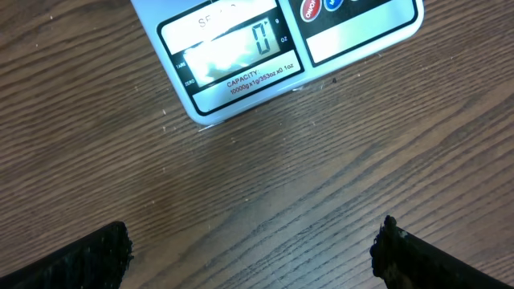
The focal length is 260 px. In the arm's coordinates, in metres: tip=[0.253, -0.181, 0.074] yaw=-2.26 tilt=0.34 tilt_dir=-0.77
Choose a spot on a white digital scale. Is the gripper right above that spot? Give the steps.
White digital scale: at (243, 48)
Spot straight below the gripper: (252, 180)
Gap right in the picture ≈ -0.006 m
Gap up in the picture ≈ 0.082 m
Picture right, in the arm's axes = (cos(yaw), sin(yaw)) = (cos(-2.26), sin(-2.26)) = (-0.636, -0.772)
Picture up, in the arm's axes = (-sin(yaw), cos(yaw)) = (0.772, -0.636)
Move = gap right × picture right + gap up × picture up = -0.006 × (-0.636, -0.772) + 0.082 × (0.772, -0.636) = (0.067, -0.048) m
Goal = tip + move = (0.253, -0.181) + (0.067, -0.048) = (0.320, -0.229) m
Length of the move = √(0.067² + (-0.048)²) = 0.082 m
Lined up (within 0.02 m)? 0.082 ≥ 0.02, so no
